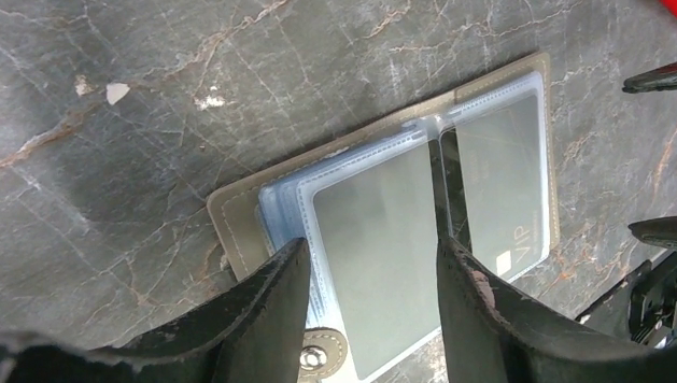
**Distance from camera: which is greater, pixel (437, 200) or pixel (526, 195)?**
Pixel (526, 195)

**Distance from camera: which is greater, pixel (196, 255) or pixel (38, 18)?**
Pixel (196, 255)

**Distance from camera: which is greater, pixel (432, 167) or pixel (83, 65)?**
Pixel (432, 167)

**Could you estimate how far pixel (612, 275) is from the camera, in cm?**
30.1 centimeters

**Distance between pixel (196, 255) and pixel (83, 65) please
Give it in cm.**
6.2 centimeters

